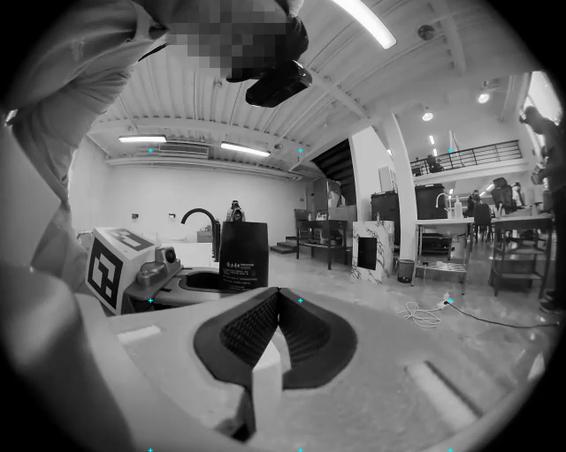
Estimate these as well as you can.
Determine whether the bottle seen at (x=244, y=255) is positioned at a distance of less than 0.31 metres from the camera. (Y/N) Y.
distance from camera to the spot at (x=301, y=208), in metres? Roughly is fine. 4.9 metres.
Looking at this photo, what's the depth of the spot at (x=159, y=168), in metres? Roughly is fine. 2.9 metres.
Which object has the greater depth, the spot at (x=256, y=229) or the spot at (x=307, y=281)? The spot at (x=307, y=281).
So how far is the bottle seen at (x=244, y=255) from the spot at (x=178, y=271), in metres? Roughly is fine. 0.1 metres.
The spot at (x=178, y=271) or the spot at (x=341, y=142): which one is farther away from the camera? The spot at (x=341, y=142).
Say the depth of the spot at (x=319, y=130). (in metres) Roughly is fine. 2.6 metres.
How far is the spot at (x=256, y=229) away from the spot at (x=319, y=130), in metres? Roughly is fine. 3.3 metres.
